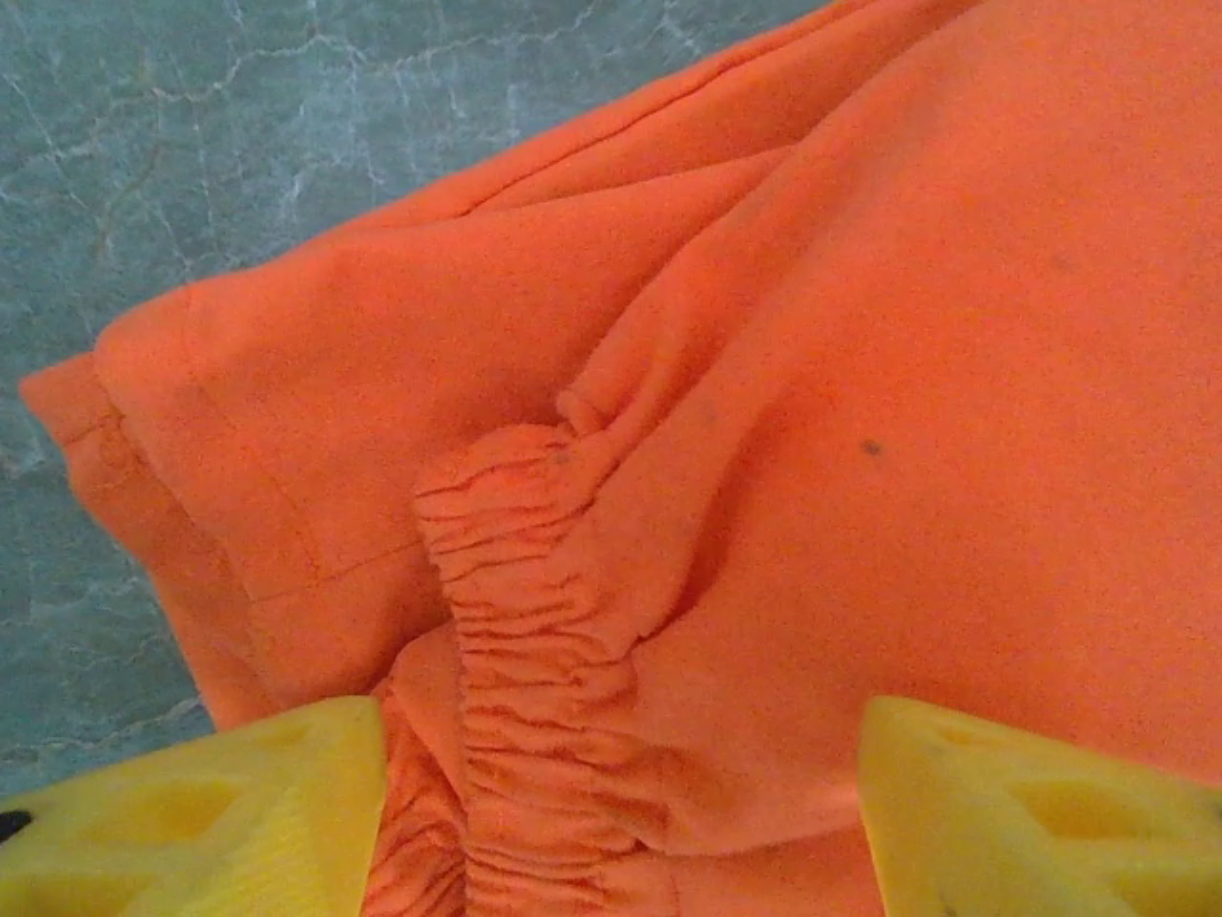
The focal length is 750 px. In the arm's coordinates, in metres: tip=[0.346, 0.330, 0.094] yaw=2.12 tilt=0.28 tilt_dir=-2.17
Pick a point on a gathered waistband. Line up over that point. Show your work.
Gathered waistband: pixel (545, 631)
Spot straight below the gripper: (643, 624)
Gap right in the image ≈ -0.017 m
Gap up in the image ≈ -0.003 m
Image right, in the arm's axes = (cos(yaw), sin(yaw)) = (cos(2.12), sin(2.12)) = (-0.522, 0.853)
Image up, in the arm's axes = (-sin(yaw), cos(yaw)) = (-0.853, -0.522)
Move = gap right × image right + gap up × image up = -0.017 × (-0.522, 0.853) + (-0.003) × (-0.853, -0.522) = (0.011, -0.013) m
New position = tip + move = (0.346, 0.330) + (0.011, -0.013) = (0.357, 0.317) m
Distance to move = √(0.011² + (-0.013)²) = 0.017 m
Lined up already (within 0.02 m)? 0.017 < 0.02, so yes
